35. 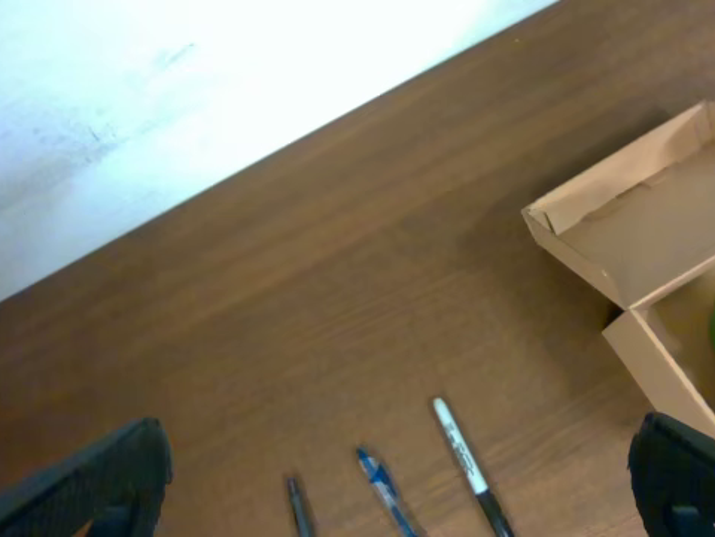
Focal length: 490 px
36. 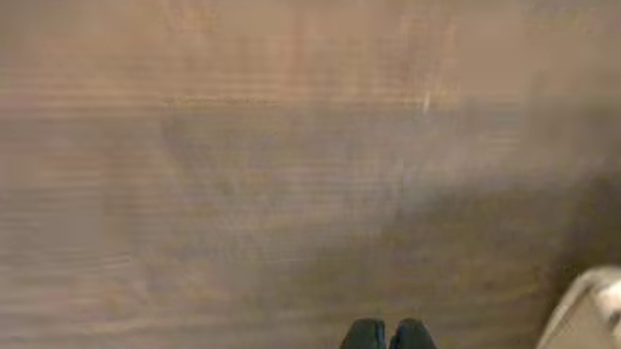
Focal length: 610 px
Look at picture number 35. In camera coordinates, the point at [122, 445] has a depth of 8.5 cm.
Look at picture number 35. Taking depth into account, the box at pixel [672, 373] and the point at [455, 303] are 20.3 cm apart.
